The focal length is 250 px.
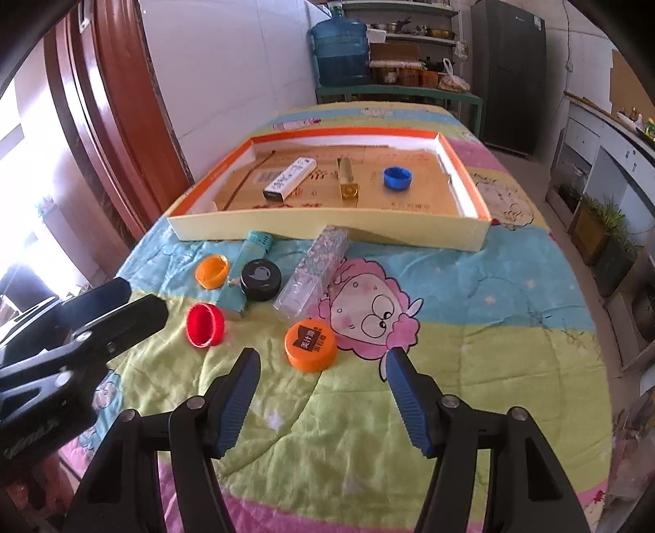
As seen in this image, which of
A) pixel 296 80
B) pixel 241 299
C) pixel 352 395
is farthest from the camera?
pixel 296 80

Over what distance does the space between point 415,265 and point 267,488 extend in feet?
0.57

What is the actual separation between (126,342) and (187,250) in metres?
0.16

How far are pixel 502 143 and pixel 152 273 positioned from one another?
2480 millimetres

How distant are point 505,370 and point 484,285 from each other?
67mm

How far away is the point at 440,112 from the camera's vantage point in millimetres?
518

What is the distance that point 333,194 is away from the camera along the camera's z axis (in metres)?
0.25

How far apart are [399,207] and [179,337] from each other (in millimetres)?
222

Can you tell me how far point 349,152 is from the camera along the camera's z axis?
322mm

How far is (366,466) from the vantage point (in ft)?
0.34

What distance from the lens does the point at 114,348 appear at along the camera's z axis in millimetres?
77

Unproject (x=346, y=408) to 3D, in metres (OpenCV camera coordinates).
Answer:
(0.011, 0.066, 0.124)

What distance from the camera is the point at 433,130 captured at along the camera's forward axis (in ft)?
1.30

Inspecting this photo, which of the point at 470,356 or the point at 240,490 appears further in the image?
the point at 470,356

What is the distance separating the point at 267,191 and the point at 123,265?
20.4 cm

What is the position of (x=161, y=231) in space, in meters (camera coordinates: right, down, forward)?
(-0.207, -0.069, 0.264)

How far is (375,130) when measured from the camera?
12.32 inches

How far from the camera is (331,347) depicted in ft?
0.45

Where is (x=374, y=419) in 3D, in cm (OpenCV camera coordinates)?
(2.6, 7.0, 11.8)

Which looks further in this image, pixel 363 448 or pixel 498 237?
pixel 498 237

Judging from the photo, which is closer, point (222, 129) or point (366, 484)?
point (366, 484)

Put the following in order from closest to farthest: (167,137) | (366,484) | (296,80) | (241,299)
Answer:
(366,484) → (241,299) → (167,137) → (296,80)

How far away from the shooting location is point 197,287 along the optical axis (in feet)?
0.64
